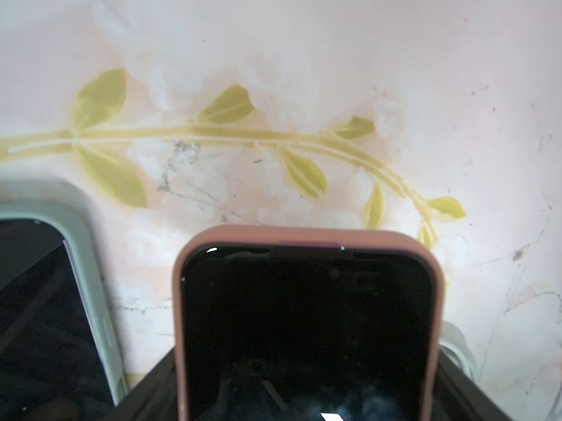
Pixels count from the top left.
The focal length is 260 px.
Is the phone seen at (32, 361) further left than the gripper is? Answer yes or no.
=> yes
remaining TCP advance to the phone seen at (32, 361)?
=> It's 0.006 meters.
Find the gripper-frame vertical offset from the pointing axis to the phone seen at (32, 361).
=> It's 0.021 meters down in the gripper's frame.
